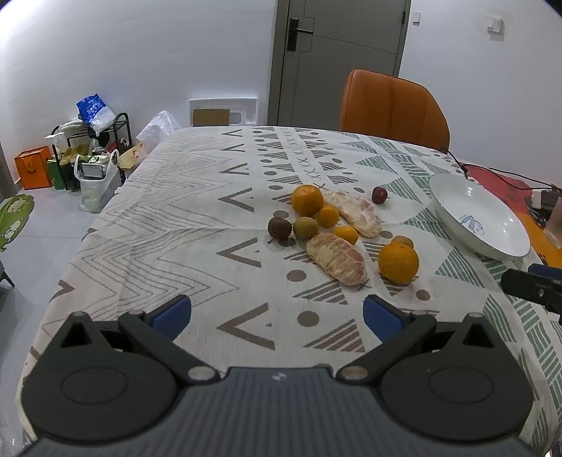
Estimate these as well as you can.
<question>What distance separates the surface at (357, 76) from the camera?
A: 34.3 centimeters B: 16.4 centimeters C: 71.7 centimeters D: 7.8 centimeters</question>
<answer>C: 71.7 centimeters</answer>
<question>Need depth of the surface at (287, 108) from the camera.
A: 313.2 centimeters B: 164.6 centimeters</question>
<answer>B: 164.6 centimeters</answer>
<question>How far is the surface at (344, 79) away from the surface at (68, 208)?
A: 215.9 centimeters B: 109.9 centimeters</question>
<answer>A: 215.9 centimeters</answer>
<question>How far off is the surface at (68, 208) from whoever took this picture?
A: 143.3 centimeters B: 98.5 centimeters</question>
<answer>A: 143.3 centimeters</answer>
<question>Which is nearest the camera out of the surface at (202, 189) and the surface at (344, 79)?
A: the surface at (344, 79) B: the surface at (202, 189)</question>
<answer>B: the surface at (202, 189)</answer>
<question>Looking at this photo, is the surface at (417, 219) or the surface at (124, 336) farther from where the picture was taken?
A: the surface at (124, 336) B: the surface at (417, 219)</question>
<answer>B: the surface at (417, 219)</answer>
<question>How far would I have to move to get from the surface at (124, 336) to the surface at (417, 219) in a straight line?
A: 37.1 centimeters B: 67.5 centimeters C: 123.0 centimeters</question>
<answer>A: 37.1 centimeters</answer>
